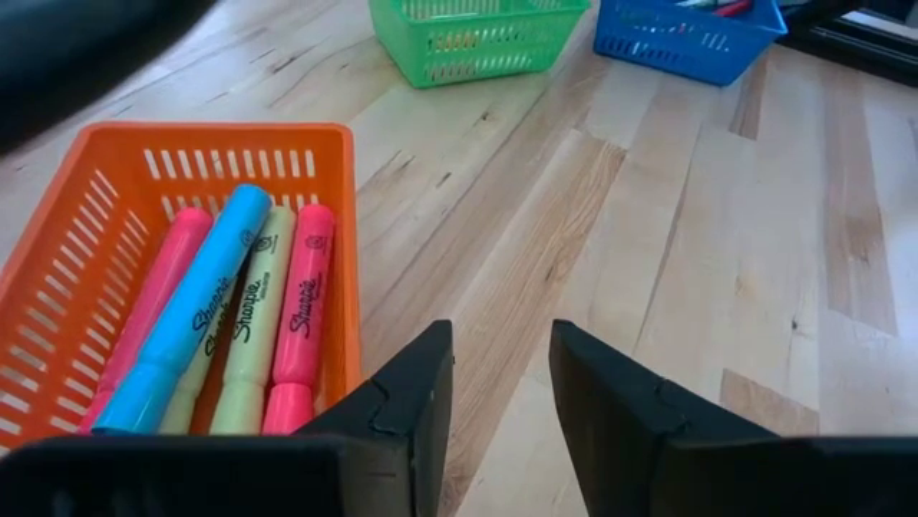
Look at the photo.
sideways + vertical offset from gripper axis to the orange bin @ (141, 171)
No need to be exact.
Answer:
Left: 0.16 m; up: 0.02 m.
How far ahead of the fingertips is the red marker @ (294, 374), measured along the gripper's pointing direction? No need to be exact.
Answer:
About 0.06 m.
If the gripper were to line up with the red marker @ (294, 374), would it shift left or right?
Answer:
Left.
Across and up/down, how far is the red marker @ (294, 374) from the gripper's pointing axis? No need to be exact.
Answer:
Left: 0.08 m; down: 0.05 m.
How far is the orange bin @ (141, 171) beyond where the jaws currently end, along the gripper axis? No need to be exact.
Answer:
About 0.11 m.
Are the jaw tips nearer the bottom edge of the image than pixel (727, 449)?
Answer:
No.
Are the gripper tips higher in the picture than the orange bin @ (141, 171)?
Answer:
No.
